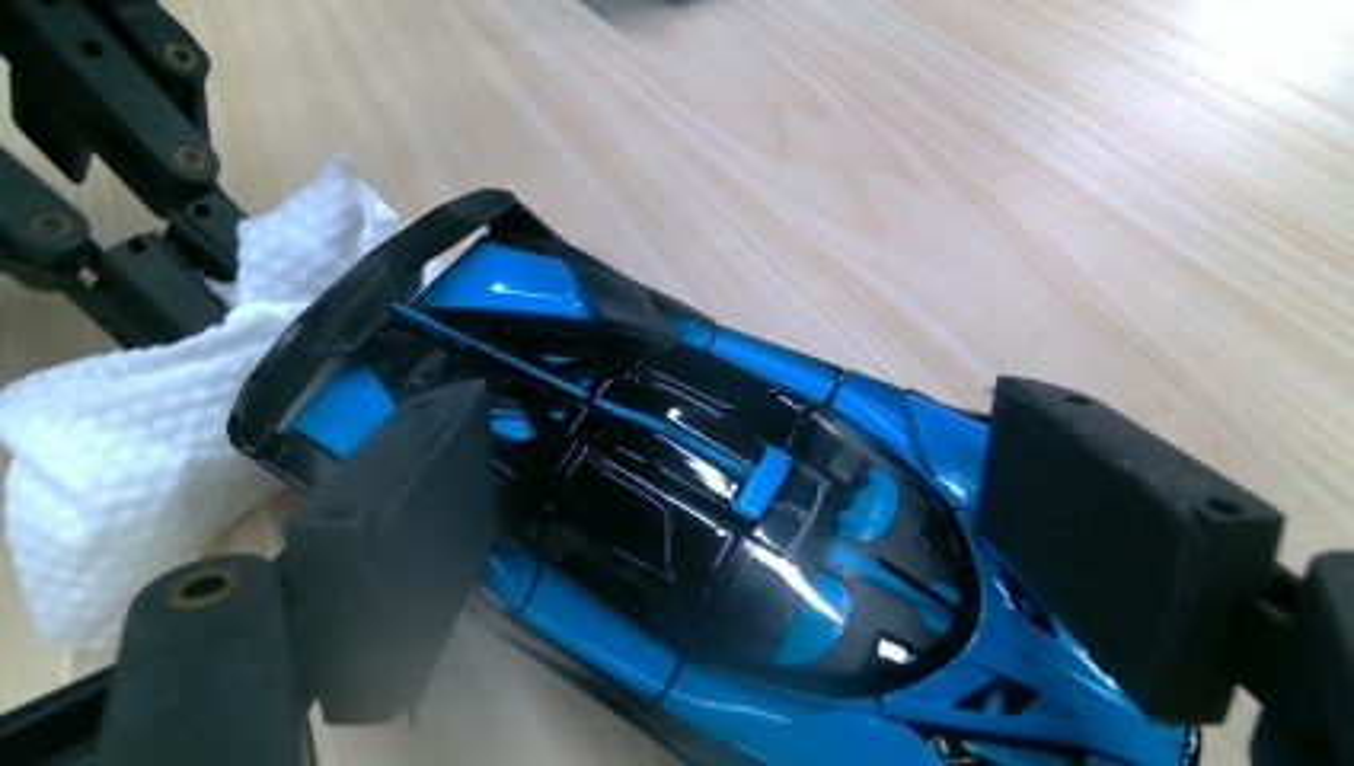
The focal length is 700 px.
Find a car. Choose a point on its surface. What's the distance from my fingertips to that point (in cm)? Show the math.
Where the fingertips would meet: at (730, 423), depth ≈ 11.2 cm
Car: at (745, 566), depth ≈ 9.5 cm
Ahead = object depth − fingertip depth = 9.5 − 11.2 = -1.7 cm
Right of the fingertips ≈ 0.1 cm
Down from the fingertips ≈ 1.9 cm
Distance = √(ahead² + right² + down²) = √((-1.7)² + 0.1² + 1.9²) = 2.6 cm
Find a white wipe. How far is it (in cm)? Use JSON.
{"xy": [129, 483], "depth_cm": 11.6}
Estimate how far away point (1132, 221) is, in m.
0.167
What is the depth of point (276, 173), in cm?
21.2
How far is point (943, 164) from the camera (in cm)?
18.7
